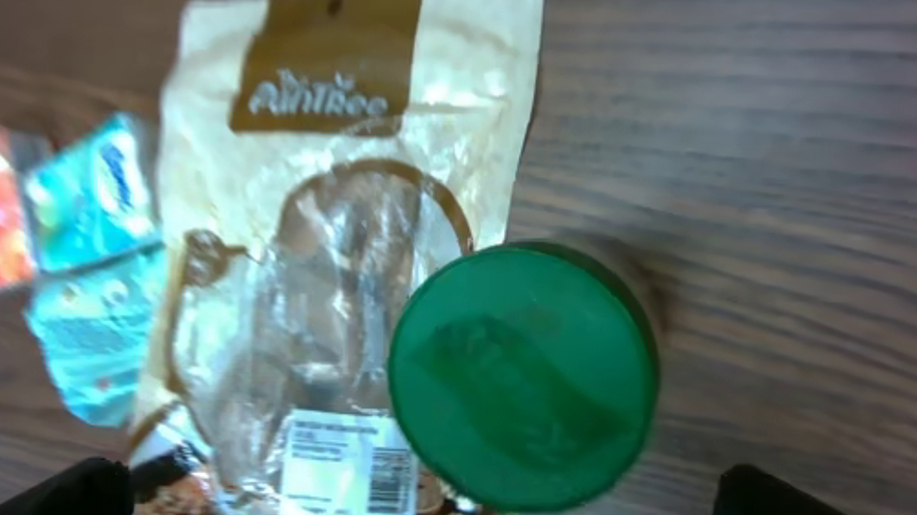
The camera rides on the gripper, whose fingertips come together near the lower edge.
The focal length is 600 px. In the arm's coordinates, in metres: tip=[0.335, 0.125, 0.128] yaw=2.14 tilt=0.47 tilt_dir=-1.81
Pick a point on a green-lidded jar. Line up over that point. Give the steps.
Green-lidded jar: pixel (521, 374)
Spot straight below the gripper: (503, 402)
Gap right in the picture ~ 0.003 m
Gap up in the picture ~ 0.007 m
Picture right, in the arm's axes = (cos(yaw), sin(yaw)) = (cos(2.14), sin(2.14)) = (-0.539, 0.842)
Picture up, in the arm's axes = (-sin(yaw), cos(yaw)) = (-0.842, -0.539)
Move = gap right * picture right + gap up * picture up = 0.003 * (-0.539, 0.842) + 0.007 * (-0.842, -0.539) = (-0.008, -0.001) m
New position = tip + move = (0.335, 0.125) + (-0.008, -0.001) = (0.327, 0.124) m
Length of the move = sqrt((-0.008)**2 + (-0.001)**2) = 0.008 m
Already lined up (within 0.02 m)? 0.008 < 0.02, so yes
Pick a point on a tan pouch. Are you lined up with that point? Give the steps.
Tan pouch: pixel (347, 222)
Spot straight below the gripper: (503, 402)
Gap right in the picture ~ -0.074 m
Gap up in the picture ~ 0.042 m
Picture right, in the arm's axes = (cos(yaw), sin(yaw)) = (cos(2.14), sin(2.14)) = (-0.539, 0.842)
Picture up, in the arm's axes = (-sin(yaw), cos(yaw)) = (-0.842, -0.539)
Move = gap right * picture right + gap up * picture up = -0.074 * (-0.539, 0.842) + 0.042 * (-0.842, -0.539) = (0.005, -0.085) m
New position = tip + move = (0.335, 0.125) + (0.005, -0.085) = (0.340, 0.040) m
Length of the move = sqrt(0.005**2 + (-0.085)**2) = 0.085 m
Lined up (within 0.02 m)? 0.085 >= 0.02, so no
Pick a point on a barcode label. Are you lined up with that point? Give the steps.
Barcode label: pixel (347, 464)
Spot straight below the gripper: (503, 402)
Gap right in the picture ~ -0.071 m
Gap up in the picture ~ -0.047 m
Picture right, in the arm's axes = (cos(yaw), sin(yaw)) = (cos(2.14), sin(2.14)) = (-0.539, 0.842)
Picture up, in the arm's axes = (-sin(yaw), cos(yaw)) = (-0.842, -0.539)
Move = gap right * picture right + gap up * picture up = -0.071 * (-0.539, 0.842) + (-0.047) * (-0.842, -0.539) = (0.078, -0.034) m
New position = tip + move = (0.335, 0.125) + (0.078, -0.034) = (0.413, 0.091) m
Length of the move = sqrt(0.078**2 + (-0.034)**2) = 0.085 m
Lined up (within 0.02 m)? 0.085 >= 0.02, so no
